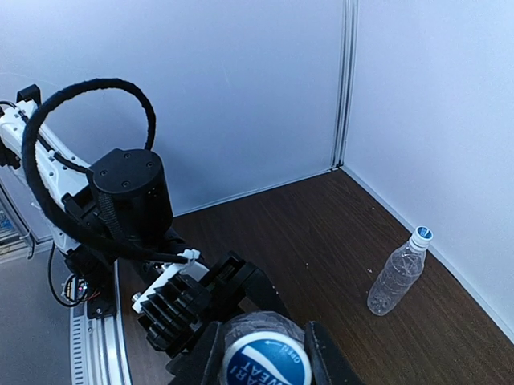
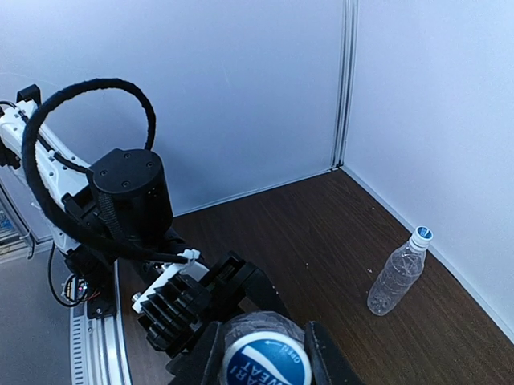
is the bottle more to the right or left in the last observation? Right.
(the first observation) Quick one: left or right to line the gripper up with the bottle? Right.
